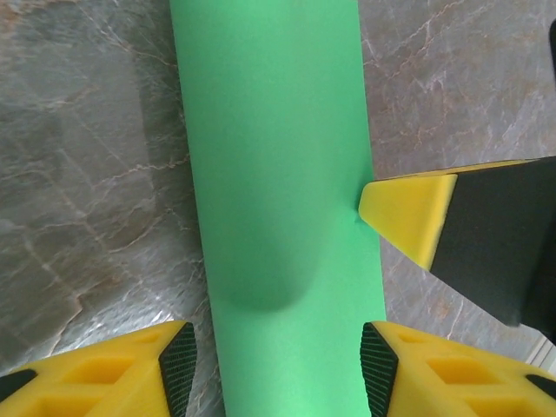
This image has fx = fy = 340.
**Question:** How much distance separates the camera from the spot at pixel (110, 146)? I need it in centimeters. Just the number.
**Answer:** 9.9

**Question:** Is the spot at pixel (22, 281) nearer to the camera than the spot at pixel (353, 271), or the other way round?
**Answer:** spot at pixel (22, 281)

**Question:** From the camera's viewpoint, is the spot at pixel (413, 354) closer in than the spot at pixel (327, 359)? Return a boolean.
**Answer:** True

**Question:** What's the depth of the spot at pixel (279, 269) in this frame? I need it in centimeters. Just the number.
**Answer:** 11.1

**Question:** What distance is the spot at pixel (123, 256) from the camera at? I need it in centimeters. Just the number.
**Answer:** 10.5

